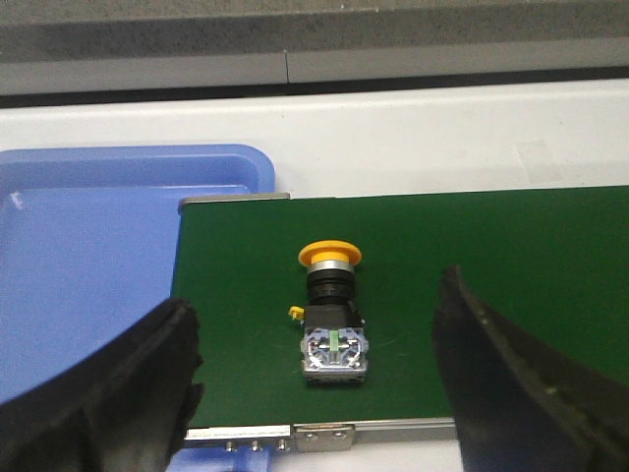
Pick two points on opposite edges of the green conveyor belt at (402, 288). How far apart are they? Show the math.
True size ≈ 14.4 cm
Edge pixels: (399, 197), (407, 417)
Size in pixels = √((407 − 399)² + (417 − 197)²) = 220 px
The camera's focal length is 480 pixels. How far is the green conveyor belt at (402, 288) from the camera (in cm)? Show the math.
Depth = focal length × true size ÷ size in pixels = 480 × 14.4 ÷ 220 = 31.4 cm
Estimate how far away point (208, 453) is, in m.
0.313
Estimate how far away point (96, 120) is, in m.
0.477
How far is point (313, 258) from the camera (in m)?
0.297
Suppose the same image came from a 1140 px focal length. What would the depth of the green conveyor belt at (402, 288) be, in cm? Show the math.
Depth = focal length × true size ÷ size in pixels = 1140 × 14.4 ÷ 220 = 74.6 cm
